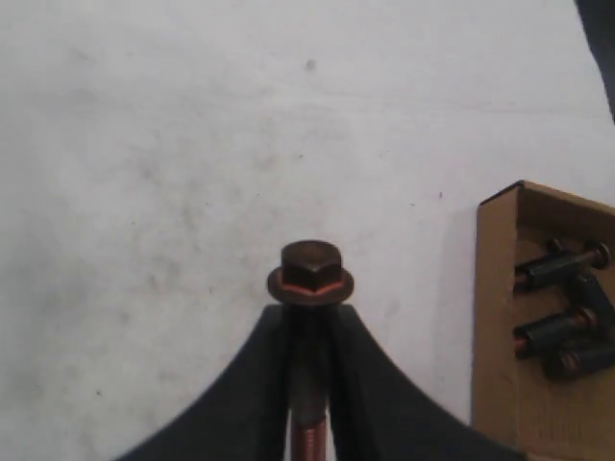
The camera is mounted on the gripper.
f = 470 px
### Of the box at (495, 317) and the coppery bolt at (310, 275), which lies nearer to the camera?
the coppery bolt

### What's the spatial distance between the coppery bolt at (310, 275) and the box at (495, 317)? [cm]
approx. 21 cm

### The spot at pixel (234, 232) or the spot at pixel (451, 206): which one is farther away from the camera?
the spot at pixel (451, 206)

